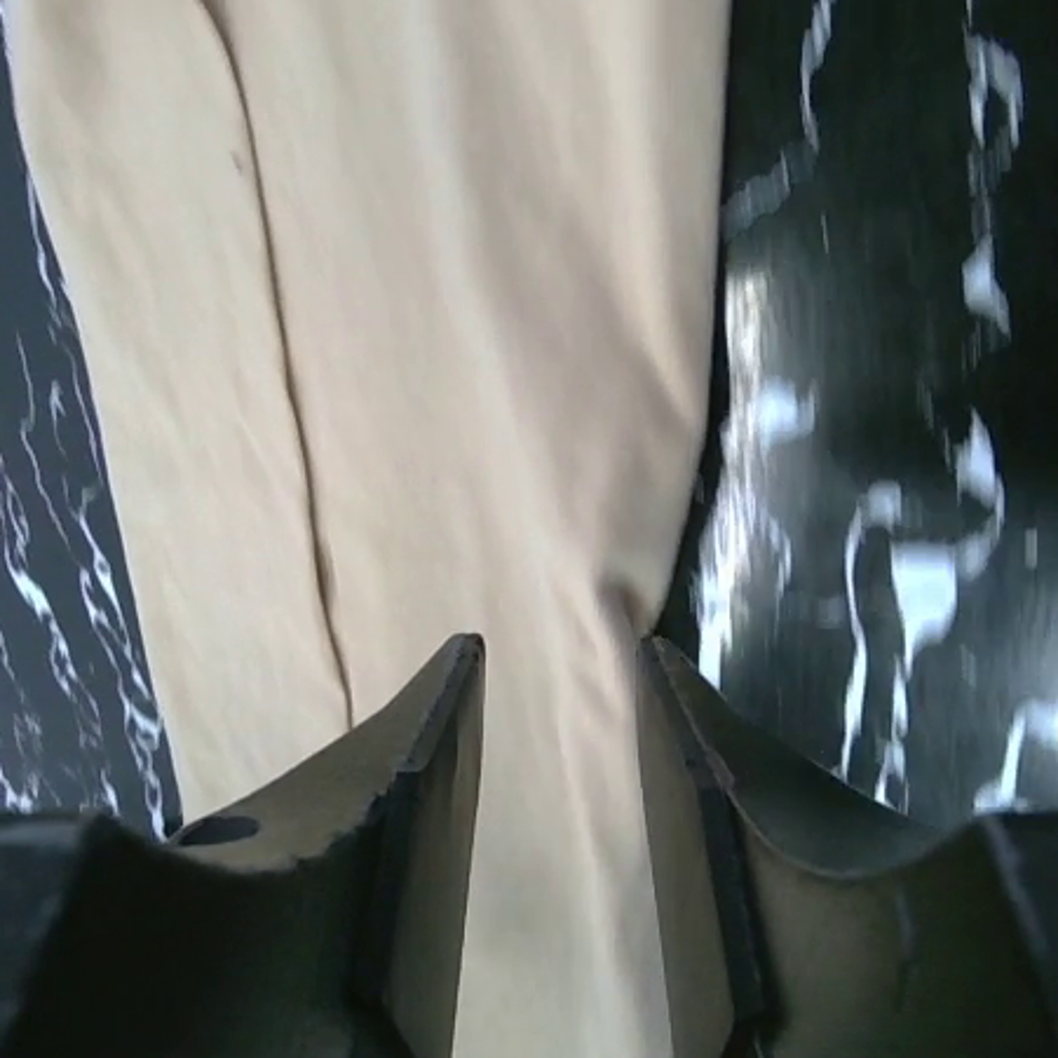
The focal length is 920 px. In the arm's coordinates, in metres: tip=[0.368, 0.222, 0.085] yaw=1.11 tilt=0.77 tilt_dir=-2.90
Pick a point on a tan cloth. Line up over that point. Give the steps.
Tan cloth: at (383, 209)
Where the gripper would land: (735, 533)
Offset right in the picture ≈ -0.095 m
Offset up in the picture ≈ 0.071 m
Picture right, in the arm's axes = (cos(yaw), sin(yaw)) = (cos(1.11), sin(1.11)) = (0.445, 0.896)
Picture up, in the arm's axes = (-sin(yaw), cos(yaw)) = (-0.896, 0.445)
Move = offset right × picture right + offset up × picture up = -0.095 × (0.445, 0.896) + 0.071 × (-0.896, 0.445) = (-0.106, -0.054) m
Target = tip + move = (0.368, 0.222) + (-0.106, -0.054) = (0.262, 0.168) m
Length of the move = √((-0.106)² + (-0.054)²) = 0.119 m
Already lined up (within 0.02 m)? 0.119 ≥ 0.02, so no
